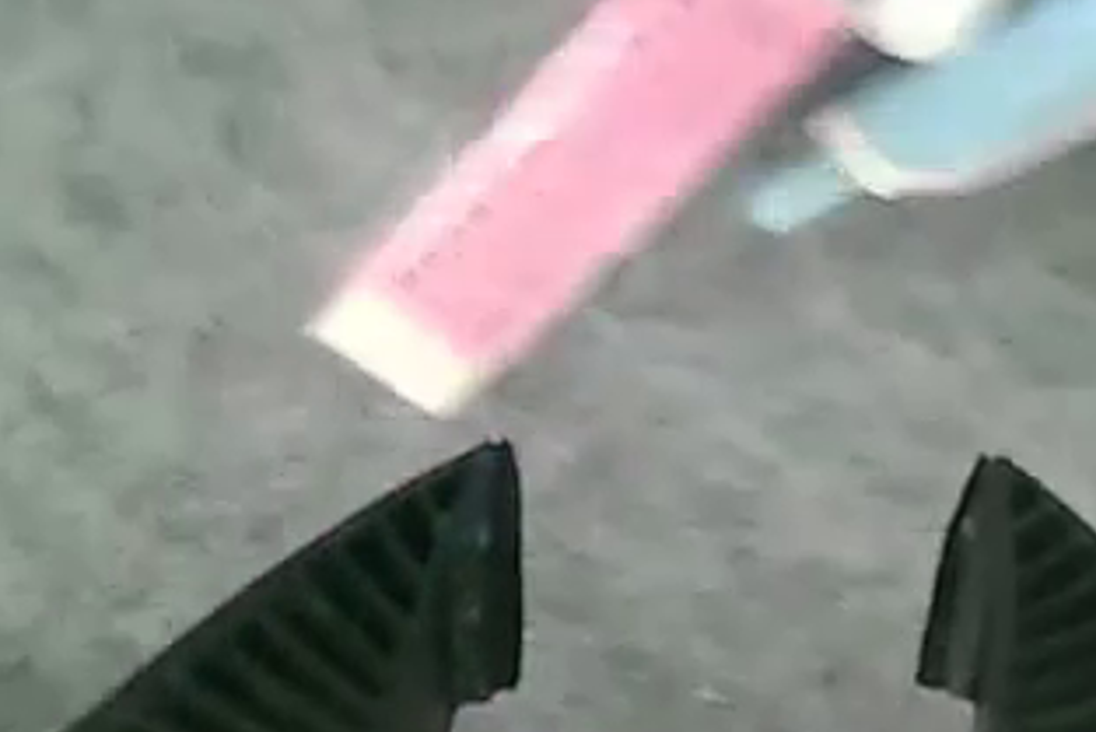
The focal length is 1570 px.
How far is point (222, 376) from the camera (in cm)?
17.7
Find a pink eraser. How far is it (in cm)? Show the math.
Pixel: (716, 22)
Edge pixels: (513, 100), (647, 233)
Size in the image = √((647 - 513)² + (233 - 100)²) = 189 px
Real size ≈ 2.0 cm
Distance = focal length · real size / size in the image = 1570 · 2.0 / 189 = 16.6 cm
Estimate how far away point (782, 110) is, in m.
0.16
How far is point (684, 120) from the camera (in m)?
0.16
